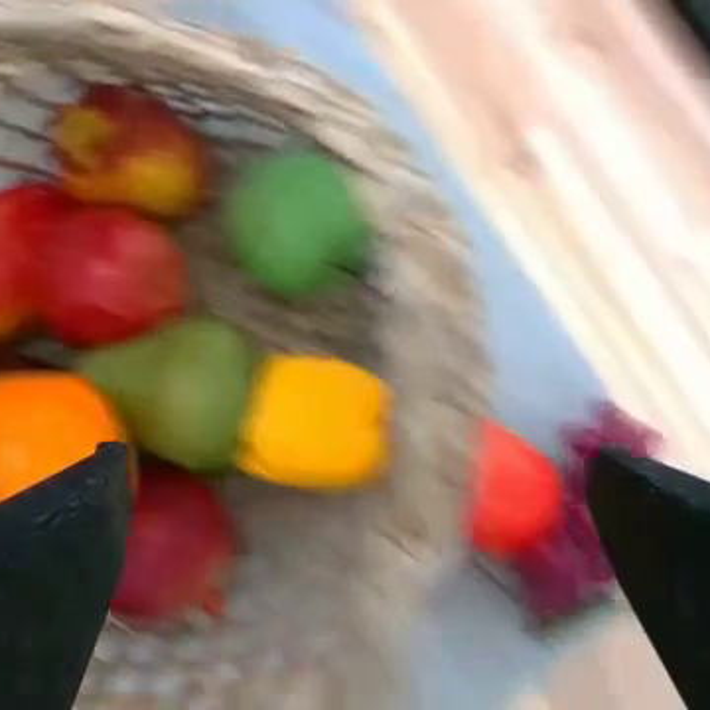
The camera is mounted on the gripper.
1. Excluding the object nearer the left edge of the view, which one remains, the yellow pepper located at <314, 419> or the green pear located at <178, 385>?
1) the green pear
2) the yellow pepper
2
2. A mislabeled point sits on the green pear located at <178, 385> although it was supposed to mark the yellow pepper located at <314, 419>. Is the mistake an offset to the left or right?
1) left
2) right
1
